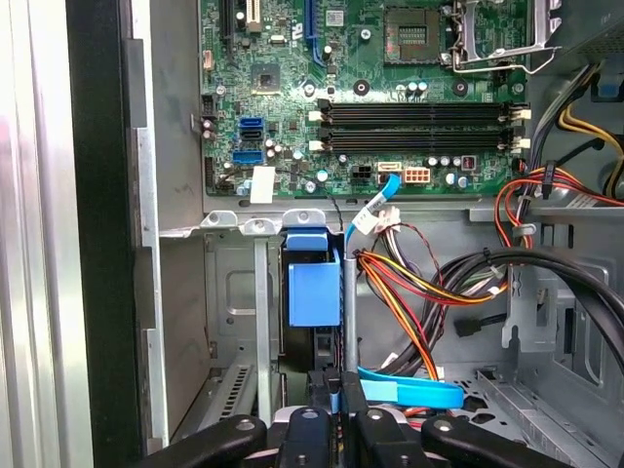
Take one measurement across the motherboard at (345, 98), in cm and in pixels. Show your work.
True size ≈ 24.4 cm
Edge pixels: (202, 98), (524, 98)
Size in the image = 524 - 202 = 322 px
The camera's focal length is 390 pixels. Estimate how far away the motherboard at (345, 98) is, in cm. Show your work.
Depth = focal length · true size / size in the image = 390 · 24.4 / 322 = 29.6 cm
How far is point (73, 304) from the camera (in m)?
0.319
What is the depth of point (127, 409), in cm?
14.6
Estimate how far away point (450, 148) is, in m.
0.289
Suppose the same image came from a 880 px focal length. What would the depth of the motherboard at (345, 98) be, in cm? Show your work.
Depth = focal length · true size / size in the image = 880 · 24.4 / 322 = 66.7 cm
